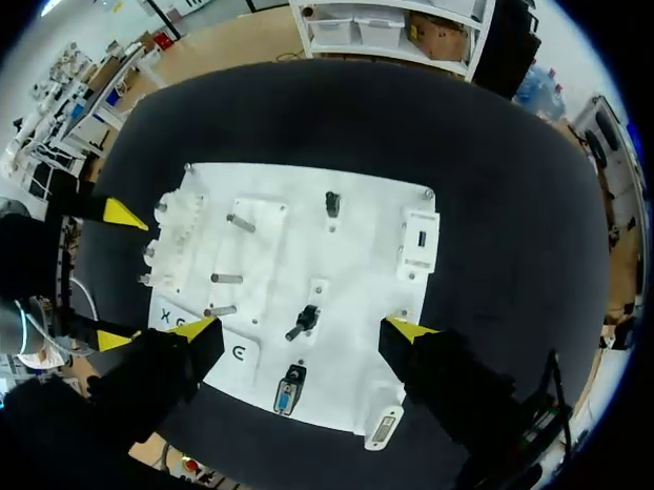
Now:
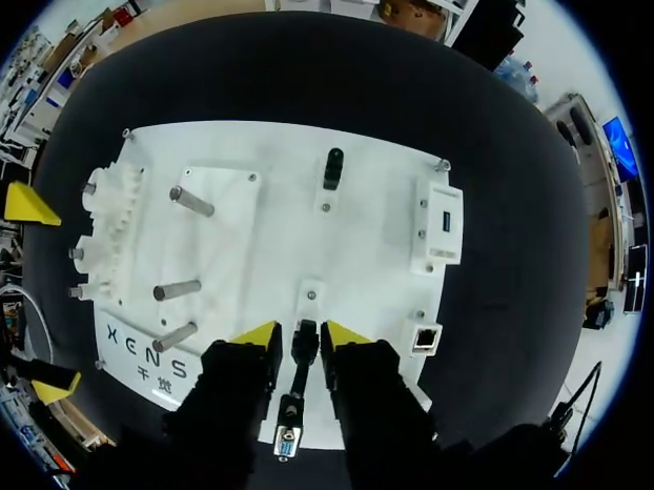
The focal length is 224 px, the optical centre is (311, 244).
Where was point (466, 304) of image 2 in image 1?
[451, 309]
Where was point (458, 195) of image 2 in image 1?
[436, 217]
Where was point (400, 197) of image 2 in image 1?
[388, 220]
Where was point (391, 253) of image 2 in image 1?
[379, 263]
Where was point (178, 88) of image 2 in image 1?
[225, 132]
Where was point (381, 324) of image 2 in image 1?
[369, 316]
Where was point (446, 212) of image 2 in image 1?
[422, 232]
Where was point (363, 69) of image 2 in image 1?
[368, 114]
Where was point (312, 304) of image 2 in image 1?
[319, 296]
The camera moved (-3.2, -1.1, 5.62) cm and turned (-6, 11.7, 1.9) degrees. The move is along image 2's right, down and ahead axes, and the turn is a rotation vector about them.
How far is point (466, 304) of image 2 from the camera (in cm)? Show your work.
Match in image 1: (451, 309)
Lens distortion: too large to triangulate
Estimated depth: about 14.4 cm
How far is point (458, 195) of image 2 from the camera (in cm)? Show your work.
Match in image 1: (436, 217)
Lens distortion: too large to triangulate
Estimated depth: about 12.1 cm
